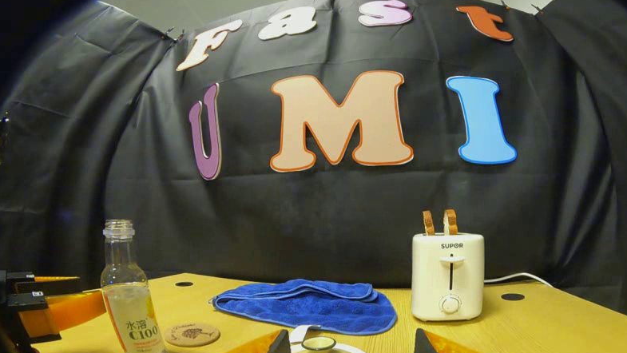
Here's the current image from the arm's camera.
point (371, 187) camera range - 0.687 metres
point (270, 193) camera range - 0.744 metres
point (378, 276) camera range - 0.655 metres
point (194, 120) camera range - 0.840 metres
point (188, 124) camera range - 0.861 metres
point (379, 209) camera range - 0.672 metres
